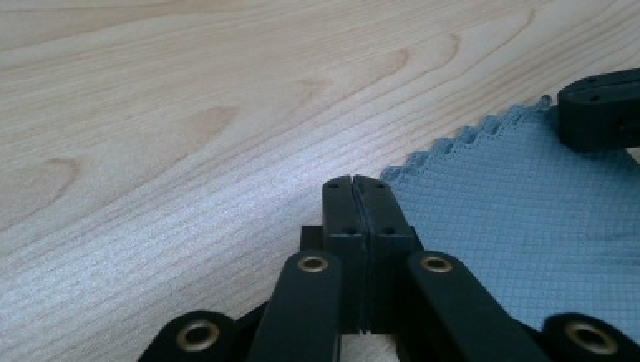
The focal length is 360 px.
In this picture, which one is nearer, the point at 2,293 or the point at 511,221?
the point at 2,293

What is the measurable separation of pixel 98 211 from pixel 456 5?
0.19m

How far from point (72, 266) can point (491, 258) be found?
0.375 feet

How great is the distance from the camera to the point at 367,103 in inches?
5.58

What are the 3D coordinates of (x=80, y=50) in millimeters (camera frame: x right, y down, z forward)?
(-83, -45, 124)

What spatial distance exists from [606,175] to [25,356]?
0.19 m

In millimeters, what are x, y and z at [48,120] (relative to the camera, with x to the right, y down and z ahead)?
(-83, -19, 109)

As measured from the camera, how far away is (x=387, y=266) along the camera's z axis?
0.07 m

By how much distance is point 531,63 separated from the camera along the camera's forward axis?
17.9cm

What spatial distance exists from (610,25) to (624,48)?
0.063ft

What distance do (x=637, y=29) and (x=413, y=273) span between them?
256mm

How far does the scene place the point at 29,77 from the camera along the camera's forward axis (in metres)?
0.12

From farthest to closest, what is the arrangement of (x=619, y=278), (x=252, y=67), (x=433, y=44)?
(x=433, y=44) → (x=252, y=67) → (x=619, y=278)

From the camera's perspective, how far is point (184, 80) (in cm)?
12.8

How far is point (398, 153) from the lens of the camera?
0.13m

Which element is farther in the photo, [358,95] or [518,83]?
[518,83]

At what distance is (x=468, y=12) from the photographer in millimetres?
187

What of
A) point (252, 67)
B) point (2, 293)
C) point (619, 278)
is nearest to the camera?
point (2, 293)

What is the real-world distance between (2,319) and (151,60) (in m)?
0.09

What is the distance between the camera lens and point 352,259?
0.245 feet

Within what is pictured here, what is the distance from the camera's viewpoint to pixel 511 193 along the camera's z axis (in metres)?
0.12

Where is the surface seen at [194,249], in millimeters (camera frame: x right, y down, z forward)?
(-36, 20, 101)

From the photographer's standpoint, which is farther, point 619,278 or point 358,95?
point 358,95
